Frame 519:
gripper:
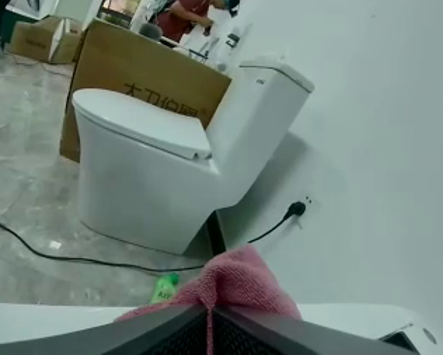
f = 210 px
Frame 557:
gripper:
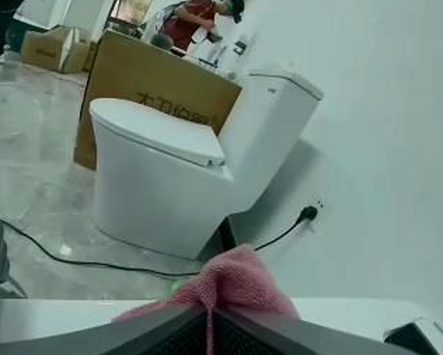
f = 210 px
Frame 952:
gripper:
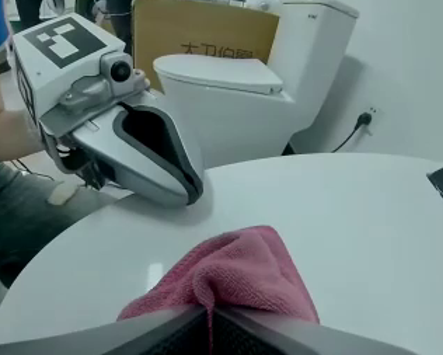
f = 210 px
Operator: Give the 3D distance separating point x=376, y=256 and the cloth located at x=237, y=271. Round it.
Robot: 13 cm.
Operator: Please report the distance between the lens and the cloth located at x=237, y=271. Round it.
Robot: 10 cm.
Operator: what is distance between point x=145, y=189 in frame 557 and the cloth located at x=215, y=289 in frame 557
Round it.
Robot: 54 cm.
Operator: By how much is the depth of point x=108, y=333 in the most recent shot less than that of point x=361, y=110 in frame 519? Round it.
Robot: 44 cm.
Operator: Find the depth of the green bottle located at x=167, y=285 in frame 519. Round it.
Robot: 60 cm.
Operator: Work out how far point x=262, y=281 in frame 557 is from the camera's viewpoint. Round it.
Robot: 10 cm.
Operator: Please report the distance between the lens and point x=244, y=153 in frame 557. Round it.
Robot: 60 cm.
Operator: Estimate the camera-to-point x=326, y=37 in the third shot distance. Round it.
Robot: 54 cm.
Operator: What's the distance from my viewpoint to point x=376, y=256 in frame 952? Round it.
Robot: 14 cm.
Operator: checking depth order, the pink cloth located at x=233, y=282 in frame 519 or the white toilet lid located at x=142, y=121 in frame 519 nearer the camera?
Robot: The pink cloth.
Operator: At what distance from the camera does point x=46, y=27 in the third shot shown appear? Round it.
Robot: 13 cm.
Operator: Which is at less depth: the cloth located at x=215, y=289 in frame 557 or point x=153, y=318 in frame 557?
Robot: Point x=153, y=318 in frame 557.
